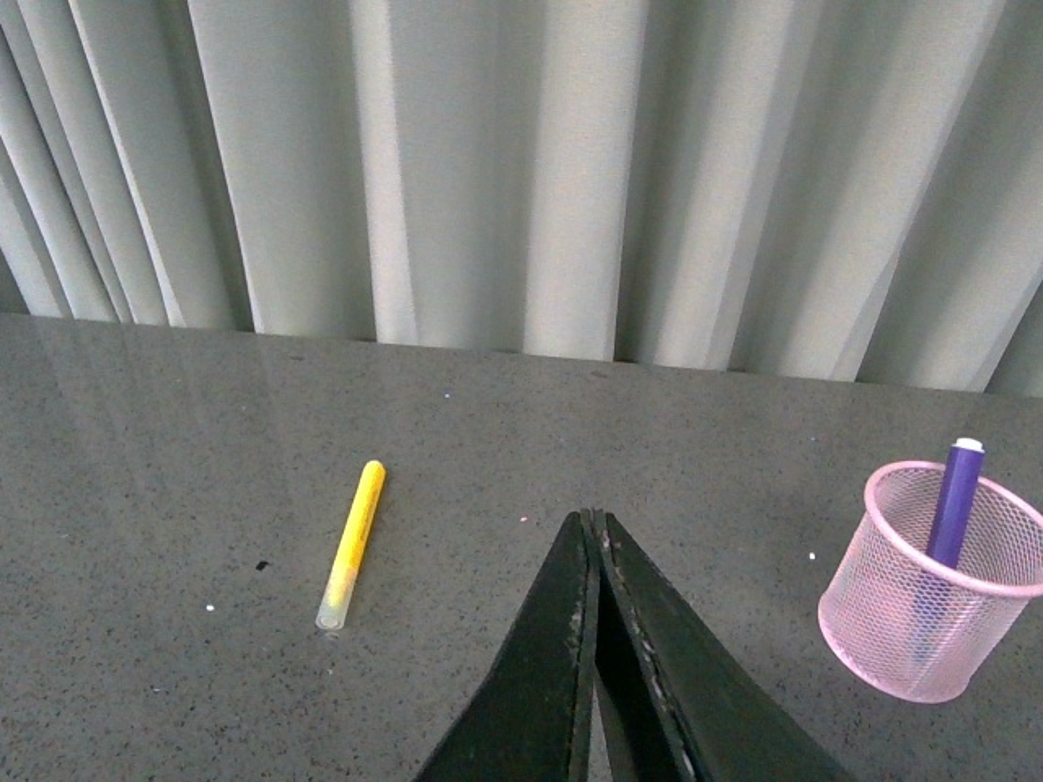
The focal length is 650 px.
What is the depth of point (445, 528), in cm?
43.3
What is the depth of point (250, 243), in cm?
58.1
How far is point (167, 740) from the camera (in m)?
0.306
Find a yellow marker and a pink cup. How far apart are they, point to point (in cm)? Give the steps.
Yellow marker: pixel (354, 540), depth ≈ 40.4 cm
Pink cup: pixel (932, 584), depth ≈ 29.9 cm
Difference across the image ≈ 29.5 cm
Depth difference = 40.4 - 29.9 = 10.5 cm
Straight-line distance = sqrt(difference across the image^2 + depth difference^2) = sqrt(29.5^2 + 10.5^2) = 31.3 cm
